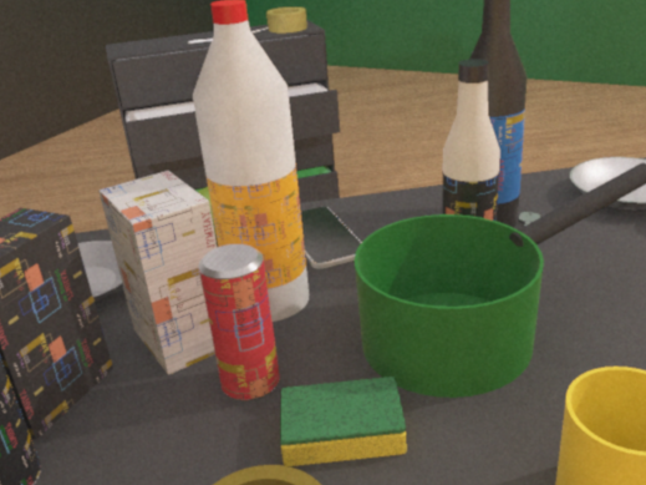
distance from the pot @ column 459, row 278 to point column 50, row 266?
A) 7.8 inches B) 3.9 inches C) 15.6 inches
C
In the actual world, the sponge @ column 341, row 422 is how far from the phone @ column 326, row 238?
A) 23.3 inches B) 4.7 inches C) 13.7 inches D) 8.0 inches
C
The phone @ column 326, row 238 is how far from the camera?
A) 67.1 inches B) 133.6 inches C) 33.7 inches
C
